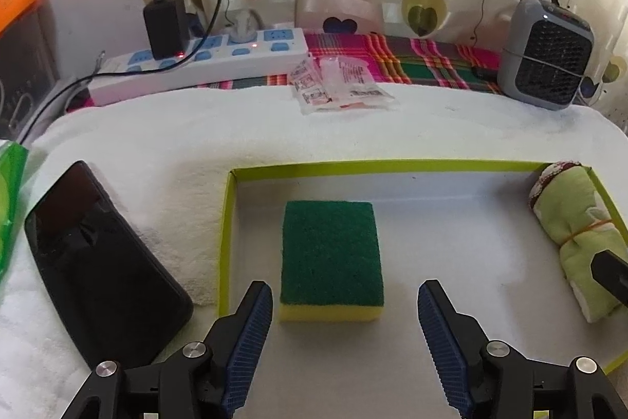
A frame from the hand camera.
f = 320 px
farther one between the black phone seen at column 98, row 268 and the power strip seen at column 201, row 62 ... power strip
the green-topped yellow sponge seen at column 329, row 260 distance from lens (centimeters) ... 14.2
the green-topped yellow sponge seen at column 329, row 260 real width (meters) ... 0.045
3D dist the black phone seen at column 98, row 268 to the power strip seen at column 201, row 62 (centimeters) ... 22.5
